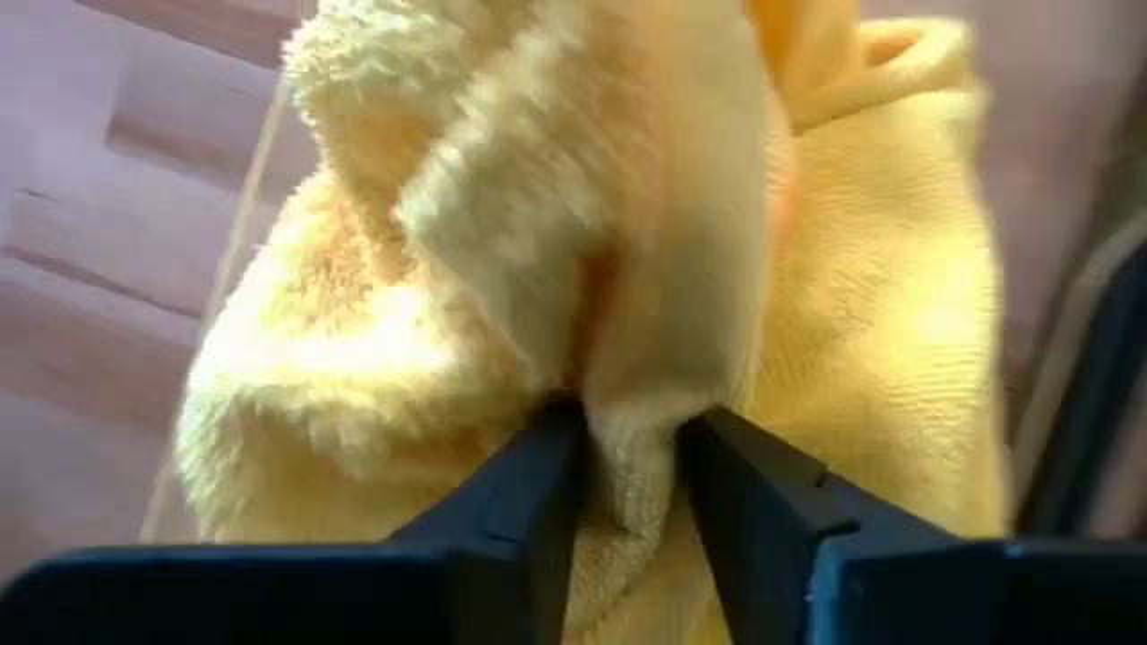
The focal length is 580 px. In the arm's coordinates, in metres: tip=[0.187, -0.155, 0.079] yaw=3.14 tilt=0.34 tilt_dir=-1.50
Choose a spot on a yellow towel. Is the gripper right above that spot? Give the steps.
Yellow towel: at (628, 384)
Spot straight below the gripper: (641, 423)
Gap right in the picture: about -0.003 m
Gap up in the picture: about 0.010 m
Picture right, in the arm's axes = (cos(yaw), sin(yaw)) = (cos(3.14), sin(3.14)) = (-1.000, 0.002)
Picture up, in the arm's axes = (-sin(yaw), cos(yaw)) = (-0.002, -1.000)
Move = gap right * picture right + gap up * picture up = -0.003 * (-1.000, 0.002) + 0.010 * (-0.002, -1.000) = (0.003, -0.010) m
Goal = tip + move = (0.187, -0.155) + (0.003, -0.010) = (0.190, -0.165) m
Length of the move = sqrt(0.003^2 + (-0.010)^2) = 0.010 m
Lined up (within 0.02 m)? 0.010 < 0.02, so yes
